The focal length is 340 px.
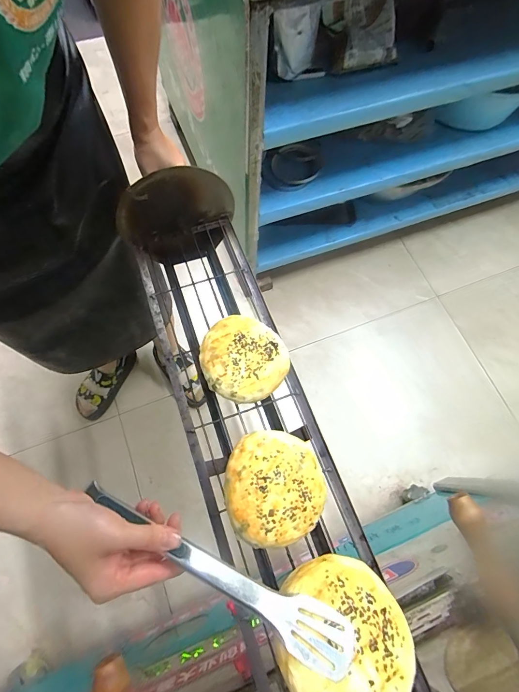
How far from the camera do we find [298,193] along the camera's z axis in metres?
0.900

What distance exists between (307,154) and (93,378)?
0.879 meters

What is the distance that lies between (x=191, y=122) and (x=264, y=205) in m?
0.433

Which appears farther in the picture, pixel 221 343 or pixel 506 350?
pixel 506 350

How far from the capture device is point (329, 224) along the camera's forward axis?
3.810 ft

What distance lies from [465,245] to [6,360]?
5.676 feet

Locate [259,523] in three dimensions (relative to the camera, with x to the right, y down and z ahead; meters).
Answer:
(0.000, 0.187, 0.358)

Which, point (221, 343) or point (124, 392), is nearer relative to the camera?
point (221, 343)

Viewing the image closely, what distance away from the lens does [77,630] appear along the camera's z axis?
34.94 inches

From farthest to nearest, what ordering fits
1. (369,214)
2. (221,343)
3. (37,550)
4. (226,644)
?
(369,214) → (37,550) → (226,644) → (221,343)

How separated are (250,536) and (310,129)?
3.031ft

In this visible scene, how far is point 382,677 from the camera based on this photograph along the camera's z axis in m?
0.265

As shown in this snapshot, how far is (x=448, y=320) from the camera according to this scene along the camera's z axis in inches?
49.54

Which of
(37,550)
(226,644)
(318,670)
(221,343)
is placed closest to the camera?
(318,670)

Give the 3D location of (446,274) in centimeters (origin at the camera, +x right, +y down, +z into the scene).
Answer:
(71.9, -27.7, 132.8)

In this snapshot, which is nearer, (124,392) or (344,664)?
(344,664)

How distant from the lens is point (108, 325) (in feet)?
2.216

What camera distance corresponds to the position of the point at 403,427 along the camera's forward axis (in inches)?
43.64

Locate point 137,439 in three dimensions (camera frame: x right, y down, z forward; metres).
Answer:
(-0.378, 0.288, 1.039)

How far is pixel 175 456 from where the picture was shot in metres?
1.029

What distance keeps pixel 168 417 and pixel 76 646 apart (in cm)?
62.4

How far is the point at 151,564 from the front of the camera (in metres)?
0.308

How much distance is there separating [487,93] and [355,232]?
18.66 inches
